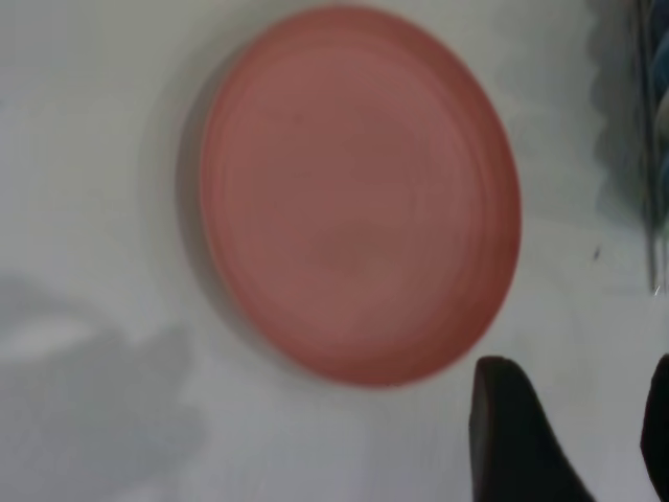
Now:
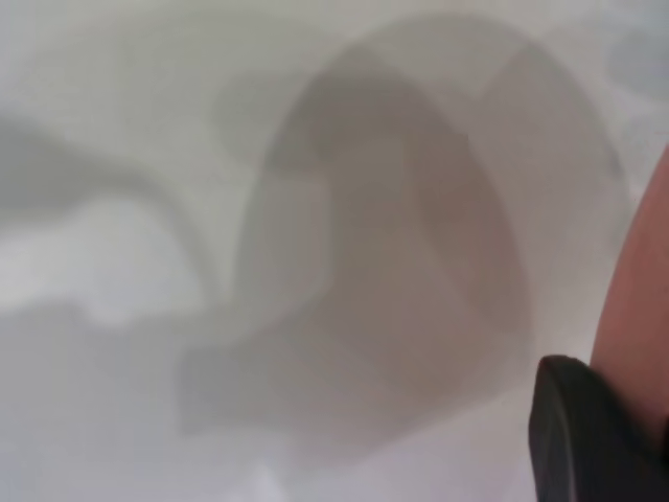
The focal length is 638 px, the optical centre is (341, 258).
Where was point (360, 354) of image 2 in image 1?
[317, 231]
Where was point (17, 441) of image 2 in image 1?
[115, 227]
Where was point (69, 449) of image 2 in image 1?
[142, 239]
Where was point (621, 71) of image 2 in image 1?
[524, 88]
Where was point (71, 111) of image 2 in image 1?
[158, 65]
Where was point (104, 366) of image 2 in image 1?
[163, 200]
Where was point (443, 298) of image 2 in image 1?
[378, 210]
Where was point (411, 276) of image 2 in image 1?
[355, 191]
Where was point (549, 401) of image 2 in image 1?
on the gripper
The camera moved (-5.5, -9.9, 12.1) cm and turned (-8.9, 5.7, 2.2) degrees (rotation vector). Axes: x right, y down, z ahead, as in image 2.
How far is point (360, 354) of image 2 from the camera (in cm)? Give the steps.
Match in image 1: (317, 231)
Lens distortion: small
Corrected for the turn = (317, 231) rotated by (8.9, -5.7, -2.2) degrees = (249, 132)
Shift in y = 132 − 354 = -222 px
Pixels from centre = 132 − 258 = -126 px
Depth = (focal length × move down − pixels from centre × move ahead) ÷ shift = (638 × (-9.9) − (-126) × 12.1) ÷ (-222) = (-6316.2 − (-1524.6)) ÷ (-222) = -4791.6 ÷ (-222) = 21.6 cm
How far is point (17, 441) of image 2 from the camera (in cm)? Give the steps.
Match in image 1: (115, 227)
Lens distortion: small
Corrected for the turn = (115, 227) rotated by (8.9, -5.7, -2.2) degrees = (32, 133)
Shift in y = 133 − 441 = -308 px
Pixels from centre = 133 − 258 = -125 px
Depth = (focal length × move down − pixels from centre × move ahead) ÷ shift = (638 × (-9.9) − (-125) × 12.1) ÷ (-308) = (-6316.2 − (-1512.5)) ÷ (-308) = -4803.7 ÷ (-308) = 15.6 cm
